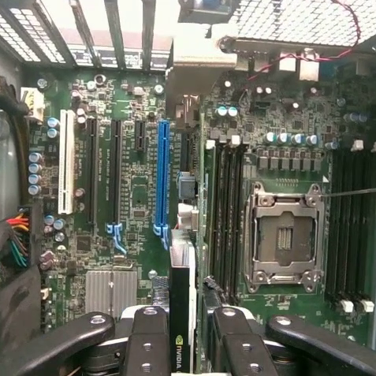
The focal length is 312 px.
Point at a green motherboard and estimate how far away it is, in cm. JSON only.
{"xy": [131, 203], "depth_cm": 27.5}
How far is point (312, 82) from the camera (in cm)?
27.6
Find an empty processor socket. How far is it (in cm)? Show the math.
Position in the image: (288, 235)
Edges: (283, 194), (283, 284)
Apparent size = 284 - 194 = 90 px
Physical size ≈ 8.3 cm
Depth = focal length × physical size / apparent size = 312 × 8.3 / 90 = 28.8 cm
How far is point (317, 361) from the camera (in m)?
0.09
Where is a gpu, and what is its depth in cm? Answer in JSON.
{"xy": [179, 302], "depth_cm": 12.4}
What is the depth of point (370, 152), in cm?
28.4
